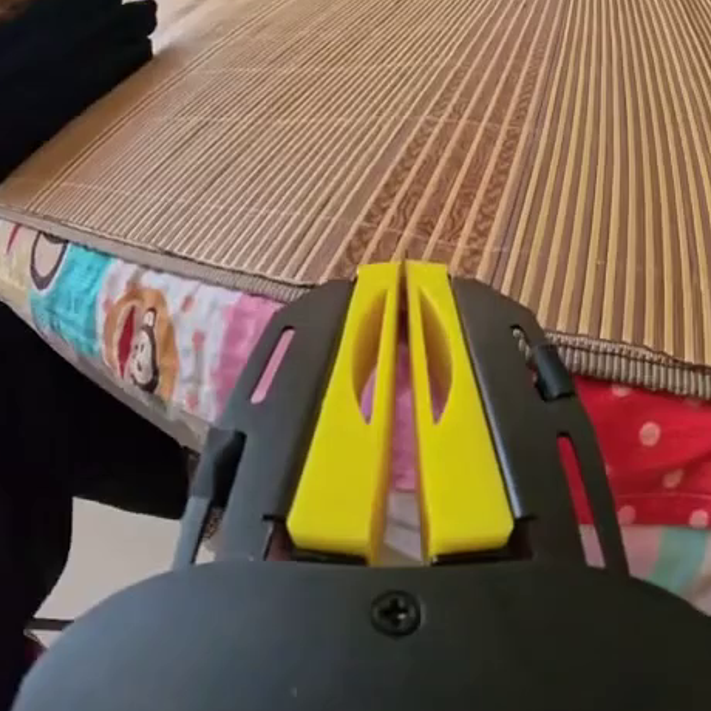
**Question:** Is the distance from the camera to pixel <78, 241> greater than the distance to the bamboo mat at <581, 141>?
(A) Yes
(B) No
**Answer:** (A)

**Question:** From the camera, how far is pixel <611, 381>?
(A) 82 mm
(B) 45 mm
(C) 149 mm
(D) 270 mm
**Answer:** (C)

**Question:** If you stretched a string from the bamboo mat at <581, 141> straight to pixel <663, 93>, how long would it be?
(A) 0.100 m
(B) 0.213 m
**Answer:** (A)

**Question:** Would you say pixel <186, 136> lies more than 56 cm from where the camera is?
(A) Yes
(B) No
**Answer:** (B)

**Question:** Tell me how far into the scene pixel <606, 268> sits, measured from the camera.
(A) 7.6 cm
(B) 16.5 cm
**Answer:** (B)

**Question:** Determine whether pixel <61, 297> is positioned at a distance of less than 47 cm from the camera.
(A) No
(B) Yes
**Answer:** (B)

